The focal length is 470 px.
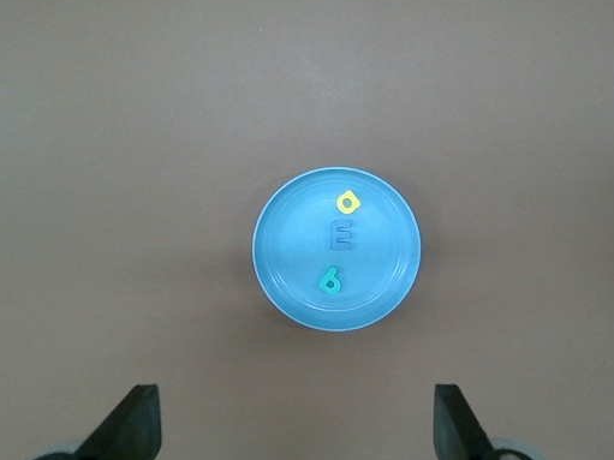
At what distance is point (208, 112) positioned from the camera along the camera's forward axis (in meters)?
0.548

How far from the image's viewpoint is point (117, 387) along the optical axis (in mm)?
607

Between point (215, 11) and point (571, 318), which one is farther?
point (571, 318)

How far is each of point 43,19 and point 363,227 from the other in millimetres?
439

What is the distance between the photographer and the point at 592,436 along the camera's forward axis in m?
0.601

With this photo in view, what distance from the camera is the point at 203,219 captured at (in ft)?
1.867

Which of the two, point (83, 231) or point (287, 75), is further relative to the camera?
point (83, 231)

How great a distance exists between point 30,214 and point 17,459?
32.4 centimetres

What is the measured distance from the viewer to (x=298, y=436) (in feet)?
2.006

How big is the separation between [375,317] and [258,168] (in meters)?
0.226

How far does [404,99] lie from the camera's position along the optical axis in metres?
0.539

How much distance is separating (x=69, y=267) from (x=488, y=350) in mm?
534

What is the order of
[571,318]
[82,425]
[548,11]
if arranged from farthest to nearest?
[82,425]
[571,318]
[548,11]

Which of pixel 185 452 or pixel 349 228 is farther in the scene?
pixel 185 452

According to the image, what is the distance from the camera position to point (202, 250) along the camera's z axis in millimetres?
575

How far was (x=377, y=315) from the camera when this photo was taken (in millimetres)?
558

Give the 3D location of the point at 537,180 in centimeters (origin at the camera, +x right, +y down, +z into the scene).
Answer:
(28.0, -6.0, 55.0)

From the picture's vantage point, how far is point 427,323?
583mm

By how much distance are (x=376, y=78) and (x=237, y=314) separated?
13.06 inches

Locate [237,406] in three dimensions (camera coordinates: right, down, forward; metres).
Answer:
(-0.089, 0.227, 0.607)

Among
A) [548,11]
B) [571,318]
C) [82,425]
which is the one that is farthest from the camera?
[82,425]

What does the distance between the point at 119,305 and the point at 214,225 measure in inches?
6.21

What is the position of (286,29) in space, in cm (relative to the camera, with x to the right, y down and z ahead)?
(-2.3, -23.1, 53.0)
